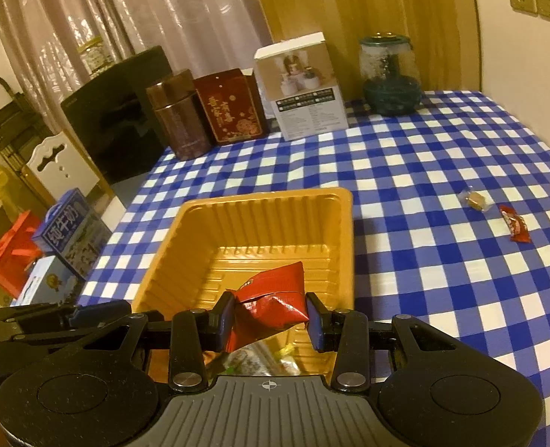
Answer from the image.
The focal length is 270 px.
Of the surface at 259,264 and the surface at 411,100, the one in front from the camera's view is the surface at 259,264.
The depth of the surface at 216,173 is fifty-two centimetres.
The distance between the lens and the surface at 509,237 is twenty-four centimetres.
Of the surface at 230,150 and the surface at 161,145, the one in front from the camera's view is the surface at 230,150.
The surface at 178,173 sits fifty-seven centimetres from the camera.
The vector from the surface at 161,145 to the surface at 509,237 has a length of eighty-seven centimetres.
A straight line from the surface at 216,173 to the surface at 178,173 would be eleven centimetres long.
